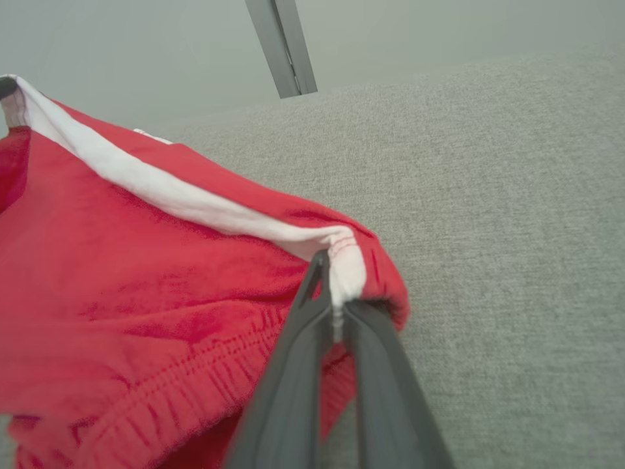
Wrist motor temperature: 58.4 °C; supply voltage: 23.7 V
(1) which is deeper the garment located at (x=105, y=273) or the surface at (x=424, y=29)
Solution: the surface at (x=424, y=29)
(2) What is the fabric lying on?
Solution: The fabric is lying on a grey, textured surface.
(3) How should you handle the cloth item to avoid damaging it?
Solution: Grip it firmly but don't yank it.
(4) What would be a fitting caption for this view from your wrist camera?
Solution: A gripper reaches in to grasp a piece of red and white fabric on a grey surface.
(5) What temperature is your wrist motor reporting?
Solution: 58.4 °C
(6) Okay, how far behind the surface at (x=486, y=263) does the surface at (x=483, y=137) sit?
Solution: 55 mm
